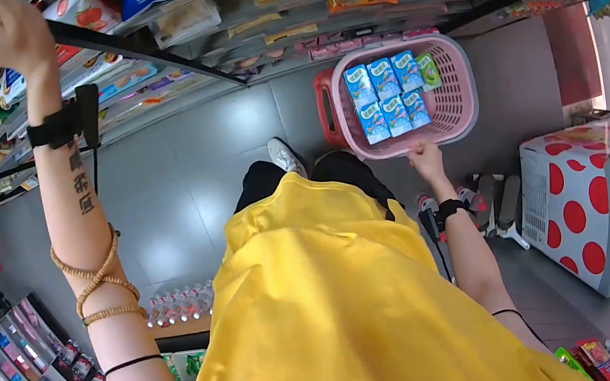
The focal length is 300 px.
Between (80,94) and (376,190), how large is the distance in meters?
0.513

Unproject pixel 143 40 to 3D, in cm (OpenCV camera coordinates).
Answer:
(-33.5, -29.7, 49.0)

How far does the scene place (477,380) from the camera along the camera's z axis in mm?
181

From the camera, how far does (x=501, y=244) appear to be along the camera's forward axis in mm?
1741

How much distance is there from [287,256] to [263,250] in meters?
0.050

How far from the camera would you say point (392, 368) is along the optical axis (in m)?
0.199

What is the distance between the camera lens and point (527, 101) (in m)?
1.437

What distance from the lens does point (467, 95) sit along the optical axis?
29.85 inches

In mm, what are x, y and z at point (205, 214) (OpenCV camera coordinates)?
(-577, 145, 1670)

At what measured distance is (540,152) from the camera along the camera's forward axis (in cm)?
125.6

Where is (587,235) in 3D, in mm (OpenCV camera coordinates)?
(1387, 254, 972)

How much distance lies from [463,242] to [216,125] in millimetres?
1364

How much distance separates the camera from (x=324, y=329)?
0.825ft

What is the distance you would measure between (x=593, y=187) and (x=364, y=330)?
142.5 centimetres

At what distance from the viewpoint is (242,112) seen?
1.500 meters

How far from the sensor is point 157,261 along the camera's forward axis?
175.4cm

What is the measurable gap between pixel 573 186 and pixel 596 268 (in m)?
0.450

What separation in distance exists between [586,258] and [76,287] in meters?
1.860
